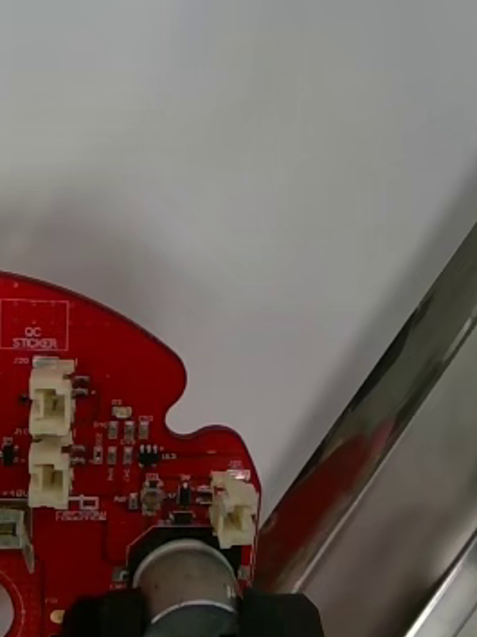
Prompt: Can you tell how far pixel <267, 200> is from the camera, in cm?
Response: 13 cm

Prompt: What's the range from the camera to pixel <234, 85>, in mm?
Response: 121 mm

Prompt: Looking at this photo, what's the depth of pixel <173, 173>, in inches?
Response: 5 in

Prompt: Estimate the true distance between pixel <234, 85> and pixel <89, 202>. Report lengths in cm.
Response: 3 cm

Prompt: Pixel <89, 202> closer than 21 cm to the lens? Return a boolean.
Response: True

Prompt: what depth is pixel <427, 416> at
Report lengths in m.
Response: 0.14 m

